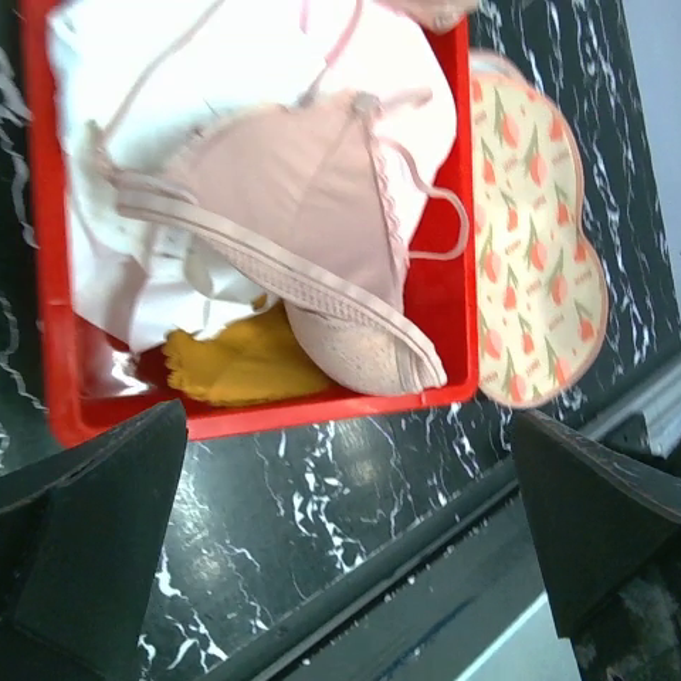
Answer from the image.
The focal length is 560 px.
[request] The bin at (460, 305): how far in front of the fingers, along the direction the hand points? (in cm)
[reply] approx. 21.7 cm
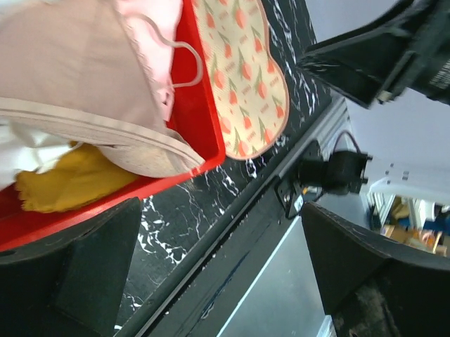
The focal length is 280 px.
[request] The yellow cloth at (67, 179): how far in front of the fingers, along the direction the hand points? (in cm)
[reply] approx. 8.7 cm
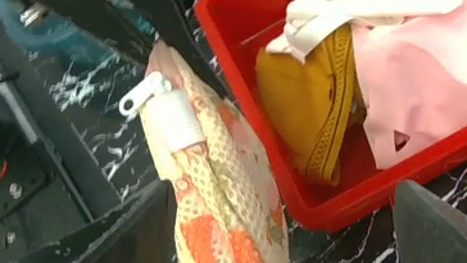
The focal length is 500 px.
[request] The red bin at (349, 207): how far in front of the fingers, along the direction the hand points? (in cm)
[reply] approx. 11.2 cm
